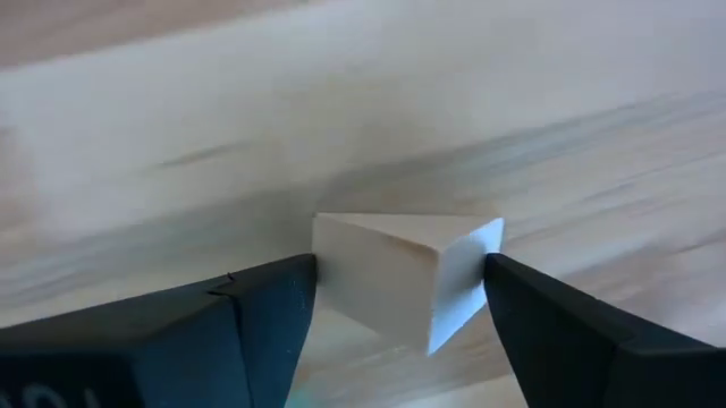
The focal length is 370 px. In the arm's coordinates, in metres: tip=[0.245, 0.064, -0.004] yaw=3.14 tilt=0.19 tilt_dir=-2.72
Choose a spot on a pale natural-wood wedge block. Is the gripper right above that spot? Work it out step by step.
Pale natural-wood wedge block: at (404, 275)
Going straight down, the gripper lands at: (400, 271)
Offset right in the image ~ -0.003 m
Offset up in the image ~ 0.006 m
Image right, in the arm's axes = (cos(yaw), sin(yaw)) = (cos(3.14), sin(3.14)) = (-1.000, 0.002)
Image up, in the arm's axes = (-sin(yaw), cos(yaw)) = (-0.002, -1.000)
Move = offset right * image right + offset up * image up = -0.003 * (-1.000, 0.002) + 0.006 * (-0.002, -1.000) = (0.003, -0.006) m
Target = tip + move = (0.245, 0.064) + (0.003, -0.006) = (0.248, 0.058) m
Distance to move = sqrt(0.003**2 + (-0.006)**2) = 0.007 m
Lined up (within 0.02 m)? 0.007 < 0.02, so yes
